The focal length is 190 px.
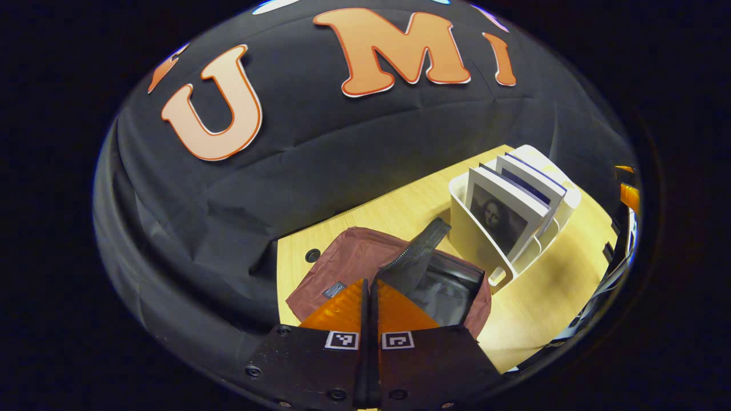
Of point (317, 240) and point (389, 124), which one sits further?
point (317, 240)

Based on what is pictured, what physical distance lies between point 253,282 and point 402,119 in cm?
75.6

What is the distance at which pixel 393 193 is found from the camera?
0.65 meters

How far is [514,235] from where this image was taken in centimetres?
23.5

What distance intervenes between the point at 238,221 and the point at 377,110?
556 mm

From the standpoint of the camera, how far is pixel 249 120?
298mm

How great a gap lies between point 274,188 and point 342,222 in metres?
0.26

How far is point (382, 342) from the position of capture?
0.06 metres

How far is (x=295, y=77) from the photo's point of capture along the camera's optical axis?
26.7 cm

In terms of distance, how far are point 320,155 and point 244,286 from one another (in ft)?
1.87

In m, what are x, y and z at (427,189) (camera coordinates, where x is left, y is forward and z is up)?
(-0.231, 0.622, 0.083)

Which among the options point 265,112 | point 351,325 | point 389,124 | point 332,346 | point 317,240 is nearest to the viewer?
point 332,346

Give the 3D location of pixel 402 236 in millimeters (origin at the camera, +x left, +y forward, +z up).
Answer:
(-115, 512, -86)

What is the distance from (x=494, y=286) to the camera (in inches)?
11.00

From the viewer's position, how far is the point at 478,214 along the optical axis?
0.33m

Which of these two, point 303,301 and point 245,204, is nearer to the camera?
point 303,301

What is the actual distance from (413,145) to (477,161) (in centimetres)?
35.1

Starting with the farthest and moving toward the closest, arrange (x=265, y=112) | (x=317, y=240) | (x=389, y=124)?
(x=317, y=240) > (x=389, y=124) > (x=265, y=112)

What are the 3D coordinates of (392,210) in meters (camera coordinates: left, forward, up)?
(-0.095, 0.595, -0.005)

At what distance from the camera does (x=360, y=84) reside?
1.043ft

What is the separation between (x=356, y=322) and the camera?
3.25 inches

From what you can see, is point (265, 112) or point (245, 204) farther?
point (245, 204)

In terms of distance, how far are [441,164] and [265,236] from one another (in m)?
0.71
